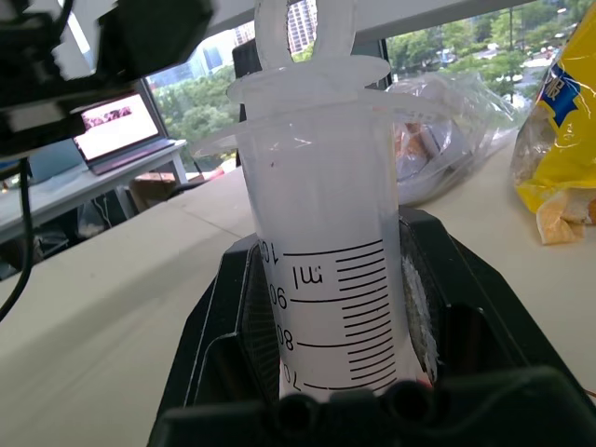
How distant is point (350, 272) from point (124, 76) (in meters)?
0.148

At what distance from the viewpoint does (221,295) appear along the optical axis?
72 millimetres

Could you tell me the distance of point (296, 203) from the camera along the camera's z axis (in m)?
0.076

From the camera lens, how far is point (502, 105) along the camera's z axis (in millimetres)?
352

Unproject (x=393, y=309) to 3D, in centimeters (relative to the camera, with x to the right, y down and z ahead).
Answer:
(2.3, 1.9, 8.3)

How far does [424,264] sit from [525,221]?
286 mm

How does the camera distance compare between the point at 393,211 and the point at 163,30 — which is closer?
the point at 393,211

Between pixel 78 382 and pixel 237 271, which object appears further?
pixel 78 382

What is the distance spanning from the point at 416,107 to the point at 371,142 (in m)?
0.014

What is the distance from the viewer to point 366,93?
0.076 metres

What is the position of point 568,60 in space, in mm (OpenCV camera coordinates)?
(180, -107, 238)

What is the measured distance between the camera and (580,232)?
26.0cm

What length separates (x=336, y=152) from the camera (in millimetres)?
74

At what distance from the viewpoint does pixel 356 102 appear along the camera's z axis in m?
0.074

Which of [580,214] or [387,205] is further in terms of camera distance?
[580,214]

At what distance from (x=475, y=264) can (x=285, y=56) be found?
0.192 ft

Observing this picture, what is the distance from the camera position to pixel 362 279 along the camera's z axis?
0.078 meters
